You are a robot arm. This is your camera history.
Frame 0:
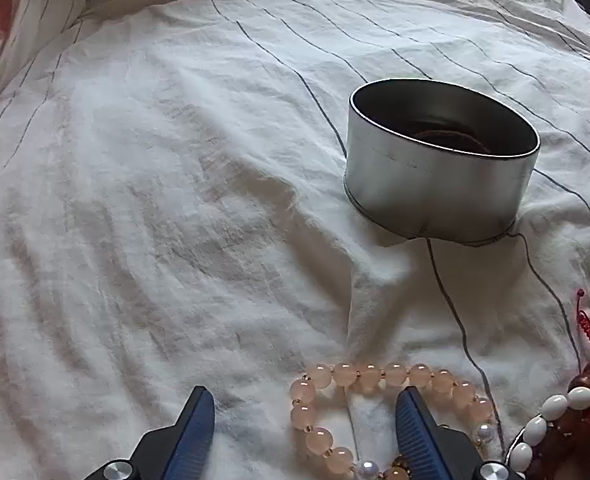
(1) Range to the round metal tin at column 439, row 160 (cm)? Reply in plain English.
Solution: 14.8 cm, roughly.
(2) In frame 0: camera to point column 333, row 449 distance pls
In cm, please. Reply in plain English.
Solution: 10.3 cm from the camera.
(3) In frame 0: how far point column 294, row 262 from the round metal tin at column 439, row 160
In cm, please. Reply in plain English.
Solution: My estimate is 7.1 cm.
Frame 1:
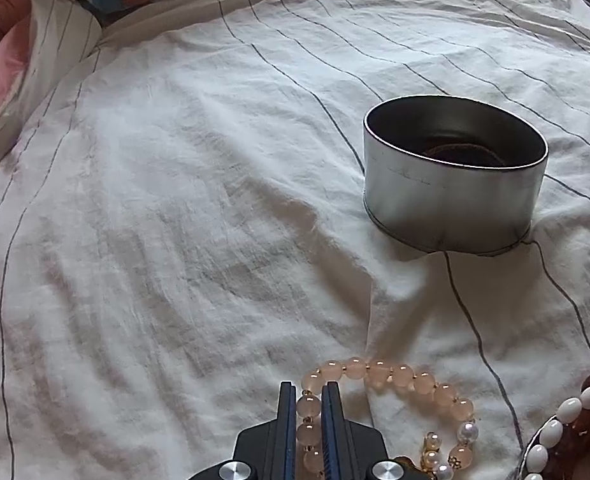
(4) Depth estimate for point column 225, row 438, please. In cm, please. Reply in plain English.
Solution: Somewhere near 12.1 cm.
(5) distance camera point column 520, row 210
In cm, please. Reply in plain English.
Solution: The camera is 16.3 cm from point column 520, row 210.
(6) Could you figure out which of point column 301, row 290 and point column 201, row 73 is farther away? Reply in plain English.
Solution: Point column 201, row 73, by depth.
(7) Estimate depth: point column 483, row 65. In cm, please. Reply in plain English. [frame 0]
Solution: Point column 483, row 65 sits about 31.8 cm away.
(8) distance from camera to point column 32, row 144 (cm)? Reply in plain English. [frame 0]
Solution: Approximately 24.7 cm.
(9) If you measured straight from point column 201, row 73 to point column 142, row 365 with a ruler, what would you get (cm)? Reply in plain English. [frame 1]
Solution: Straight line: 35.4 cm.
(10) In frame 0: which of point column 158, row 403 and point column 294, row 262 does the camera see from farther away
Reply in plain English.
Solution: Point column 294, row 262, I'd say.
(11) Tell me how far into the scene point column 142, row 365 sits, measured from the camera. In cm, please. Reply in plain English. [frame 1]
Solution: Depth: 14.7 cm.
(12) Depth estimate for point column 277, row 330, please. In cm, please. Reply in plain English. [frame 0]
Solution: 13.6 cm or so.
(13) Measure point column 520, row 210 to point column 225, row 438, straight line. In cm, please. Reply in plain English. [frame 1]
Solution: 16.0 cm
